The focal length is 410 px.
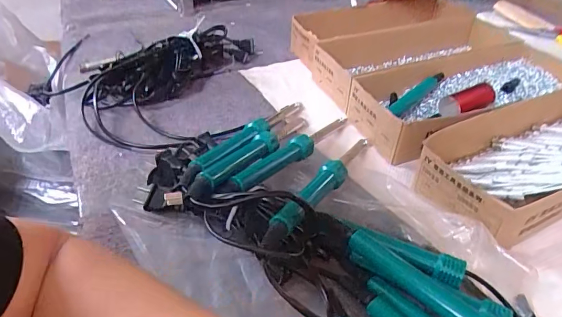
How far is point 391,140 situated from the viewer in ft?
1.45

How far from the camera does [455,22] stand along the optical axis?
24.97 inches

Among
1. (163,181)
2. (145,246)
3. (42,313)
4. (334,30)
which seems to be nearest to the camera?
(42,313)

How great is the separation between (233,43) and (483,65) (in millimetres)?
357

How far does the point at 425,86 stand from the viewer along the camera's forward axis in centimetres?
51.0

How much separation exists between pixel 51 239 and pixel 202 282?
0.12m

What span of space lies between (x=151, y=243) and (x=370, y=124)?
267 millimetres

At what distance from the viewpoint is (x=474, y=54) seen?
21.76 inches

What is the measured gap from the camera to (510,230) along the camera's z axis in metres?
0.34

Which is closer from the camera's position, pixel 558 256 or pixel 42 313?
pixel 42 313

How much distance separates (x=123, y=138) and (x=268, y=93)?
0.20m

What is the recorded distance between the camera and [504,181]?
36.9cm

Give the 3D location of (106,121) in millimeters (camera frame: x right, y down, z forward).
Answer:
(-213, -45, 495)

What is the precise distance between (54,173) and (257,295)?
1.504ft

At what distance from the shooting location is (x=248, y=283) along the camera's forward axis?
32.8 cm

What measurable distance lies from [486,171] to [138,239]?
1.061ft

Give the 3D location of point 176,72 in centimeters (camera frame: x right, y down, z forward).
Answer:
(-13.8, -11.4, 53.6)

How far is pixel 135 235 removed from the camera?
352mm

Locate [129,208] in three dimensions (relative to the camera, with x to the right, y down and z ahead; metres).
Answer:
(-0.139, 0.046, 0.371)

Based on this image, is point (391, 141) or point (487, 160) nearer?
point (487, 160)

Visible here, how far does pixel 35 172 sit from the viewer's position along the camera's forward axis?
63.5 cm

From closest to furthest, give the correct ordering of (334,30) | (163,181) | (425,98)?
(163,181), (425,98), (334,30)
